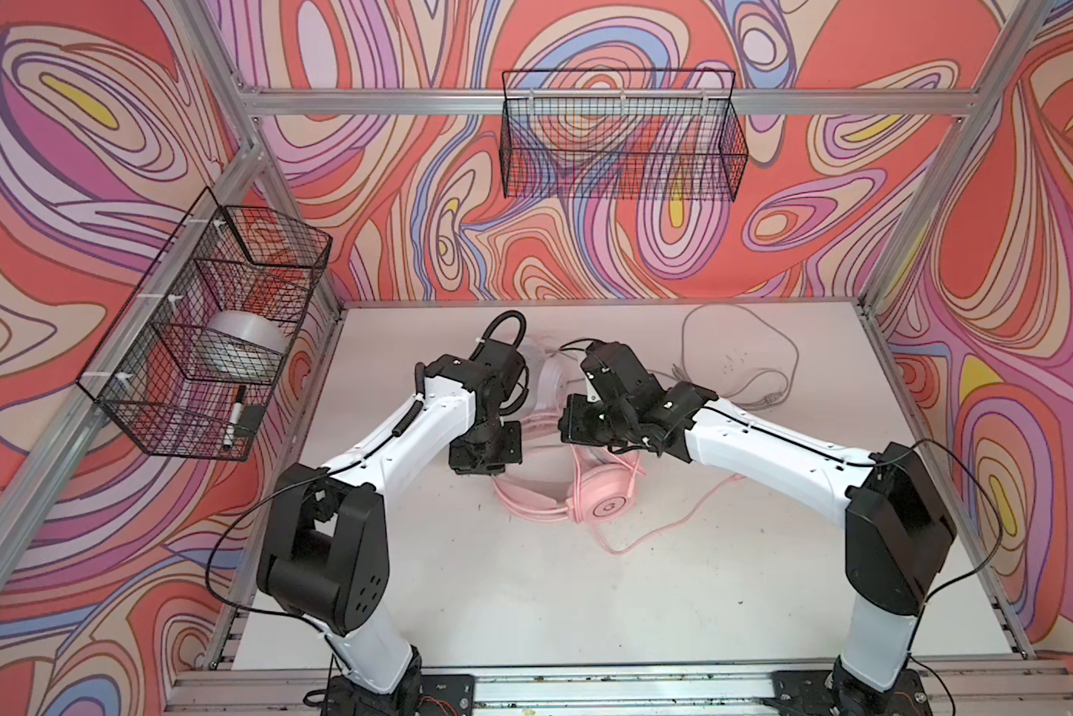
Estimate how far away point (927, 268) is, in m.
1.094
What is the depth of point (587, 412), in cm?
76.6
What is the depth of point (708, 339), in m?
1.186
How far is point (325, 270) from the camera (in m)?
0.918
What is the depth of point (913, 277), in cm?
114.6
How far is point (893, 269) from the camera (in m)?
1.213
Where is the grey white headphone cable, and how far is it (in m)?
(796, 363), 1.141 m
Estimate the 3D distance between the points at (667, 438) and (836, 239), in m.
0.789
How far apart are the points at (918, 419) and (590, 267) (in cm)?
72.9
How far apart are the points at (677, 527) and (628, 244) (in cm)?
58.4
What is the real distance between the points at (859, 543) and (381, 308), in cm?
107.8
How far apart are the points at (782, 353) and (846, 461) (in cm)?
69.1
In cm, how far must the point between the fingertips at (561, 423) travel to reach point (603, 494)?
13.2
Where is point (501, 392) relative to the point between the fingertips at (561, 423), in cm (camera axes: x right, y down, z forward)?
-6.7, -5.9, -17.8
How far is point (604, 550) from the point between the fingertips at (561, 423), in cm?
21.0
